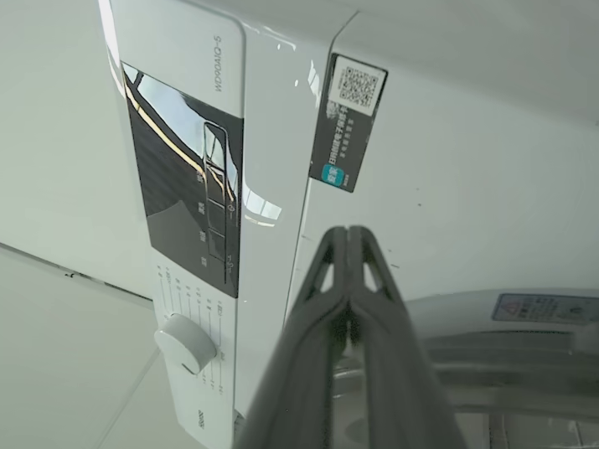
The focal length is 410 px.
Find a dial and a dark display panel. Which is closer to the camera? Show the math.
Dial: pixel (184, 342), depth ≈ 36.1 cm
Dark display panel: pixel (183, 170), depth ≈ 26.3 cm
Depths: 26.3 < 36.1
Closer to the camera: dark display panel
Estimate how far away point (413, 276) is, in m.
0.24
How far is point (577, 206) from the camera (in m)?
0.19
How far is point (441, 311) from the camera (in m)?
0.25
